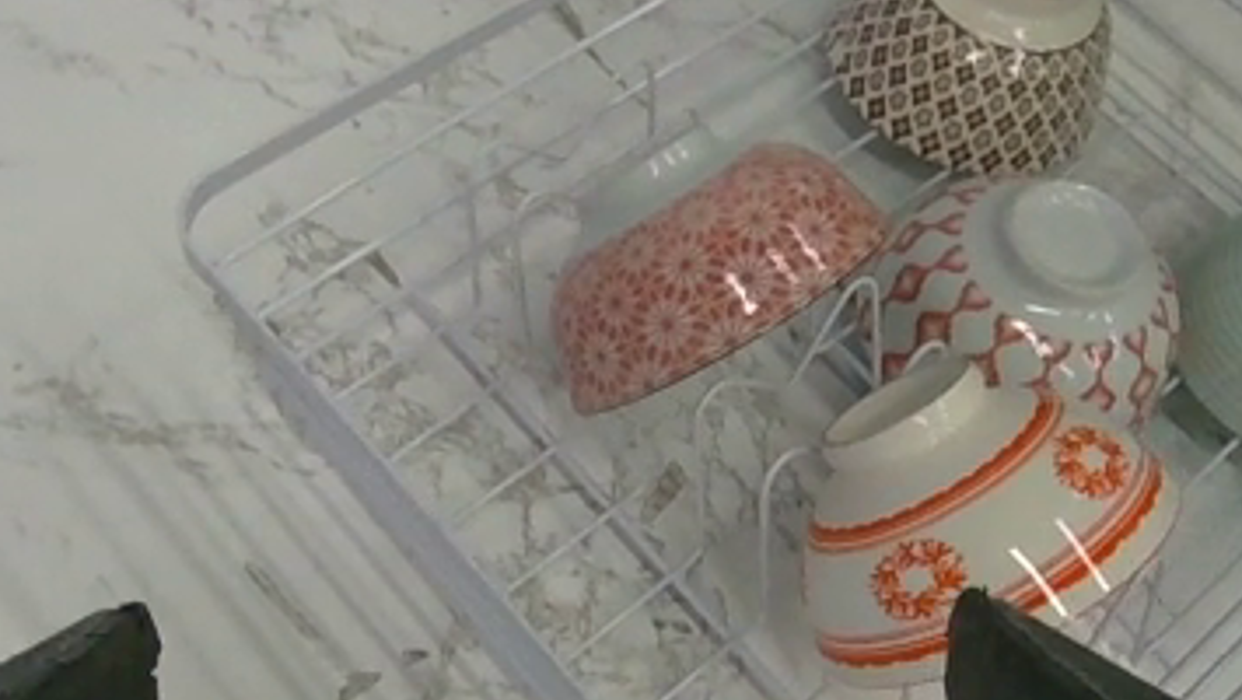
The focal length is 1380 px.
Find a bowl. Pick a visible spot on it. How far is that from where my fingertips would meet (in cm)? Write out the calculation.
Where the fingertips would meet: pixel (546, 635), depth ≈ 14.9 cm
Bowl: pixel (967, 47), depth ≈ 51.4 cm
Ahead = object depth - fingertip depth = 51.4 - 14.9 = 36.5 cm
Right of the fingertips ≈ 15.4 cm
Down from the fingertips ≈ -17.5 cm
Straight-line distance = sqrt(ahead^2 + right^2 + down^2) = sqrt(36.5^2 + 15.4^2 + (-17.5)^2) = 43.3 cm
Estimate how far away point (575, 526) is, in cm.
48.0
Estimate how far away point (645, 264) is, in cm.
39.5
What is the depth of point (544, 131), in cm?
55.5
